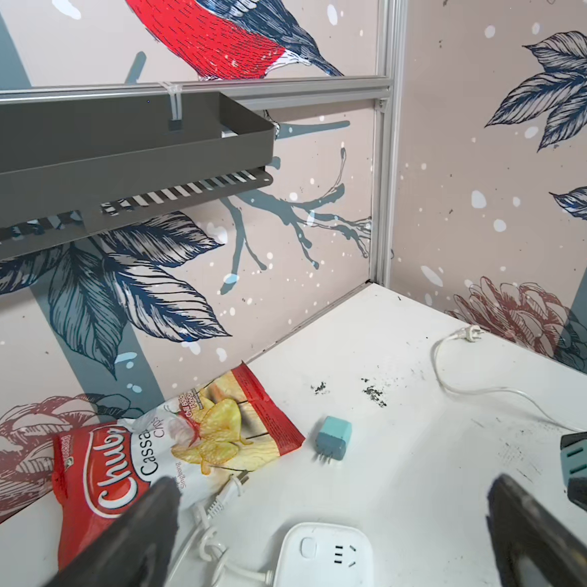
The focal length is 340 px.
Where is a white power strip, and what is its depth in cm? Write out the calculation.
Pixel: (325, 566)
Endpoints: (277, 564), (372, 564)
Span in the image = 372 - 277 = 95 px
True span ≈ 9.6 cm
Distance = focal length × true span / span in the image = 340 × 9.6 / 95 = 34.4 cm
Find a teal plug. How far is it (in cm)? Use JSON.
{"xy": [335, 432], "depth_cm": 47.7}
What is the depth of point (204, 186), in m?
0.34
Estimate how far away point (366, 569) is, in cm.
34.1
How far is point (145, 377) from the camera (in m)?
0.53
